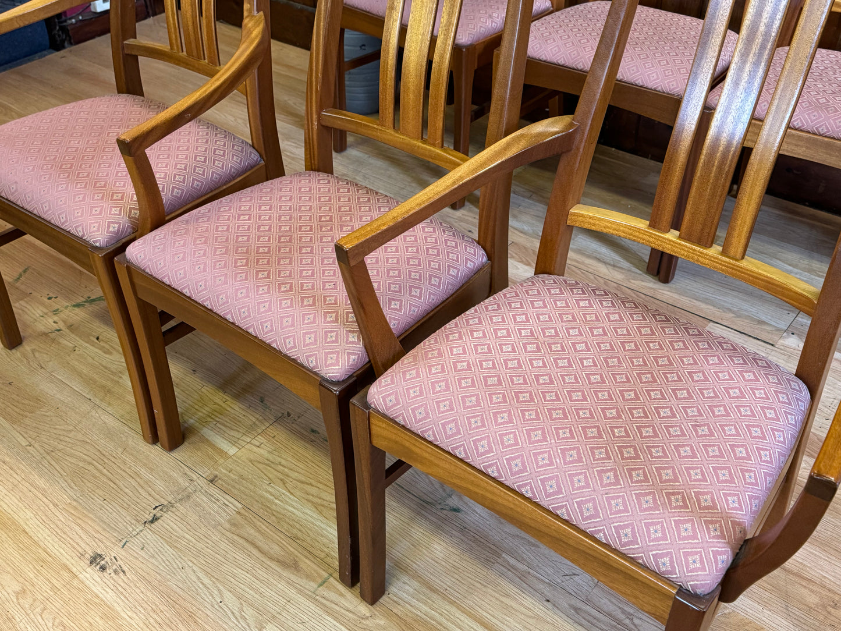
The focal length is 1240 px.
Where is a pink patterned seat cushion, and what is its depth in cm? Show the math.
Position in the image: (606, 417)
Edges: (415, 350), (774, 478)
Apparent size = √((774 - 415)² + (478 - 350)²) = 381 px
Physical size ≈ 51.0 cm
Depth = focal length × physical size / apparent size = 1240 × 51.0 / 381 = 166.0 cm
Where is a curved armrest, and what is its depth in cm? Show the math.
Position in the image: (424, 209)
Edges: (353, 311), (563, 116)
Apparent size = √((563 - 353)² + (311 - 116)²) = 287 px
Physical size ≈ 40.2 cm
Depth = focal length × physical size / apparent size = 1240 × 40.2 / 287 = 173.7 cm
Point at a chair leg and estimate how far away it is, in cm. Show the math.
Position in the image: (369, 508)
Edges: (362, 409), (374, 602)
Apparent size = √((374 - 362)² + (602 - 409)²) = 193 px
Physical size ≈ 28.7 cm
Depth = focal length × physical size / apparent size = 1240 × 28.7 / 193 = 184.4 cm
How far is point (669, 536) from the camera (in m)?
1.53
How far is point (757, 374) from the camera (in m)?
1.71
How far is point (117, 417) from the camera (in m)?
2.33
